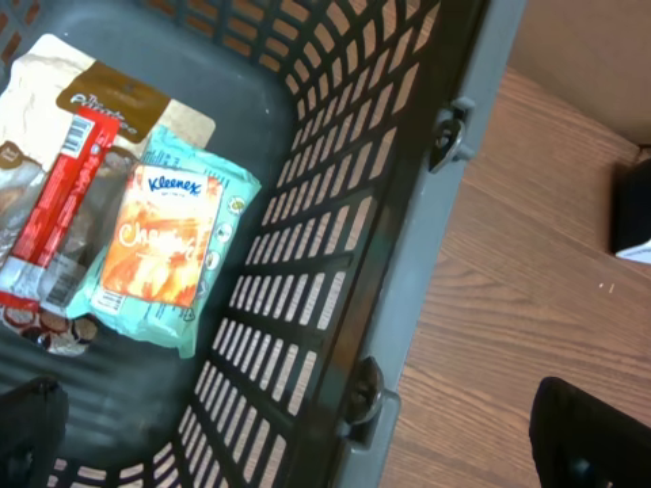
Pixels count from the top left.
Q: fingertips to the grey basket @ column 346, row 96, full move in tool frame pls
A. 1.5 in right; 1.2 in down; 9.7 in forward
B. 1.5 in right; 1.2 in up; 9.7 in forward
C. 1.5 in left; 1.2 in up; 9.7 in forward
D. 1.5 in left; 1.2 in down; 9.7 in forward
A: B
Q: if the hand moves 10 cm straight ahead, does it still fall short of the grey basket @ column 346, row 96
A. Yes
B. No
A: A
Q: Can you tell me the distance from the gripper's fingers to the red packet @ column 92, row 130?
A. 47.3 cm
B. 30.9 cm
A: B
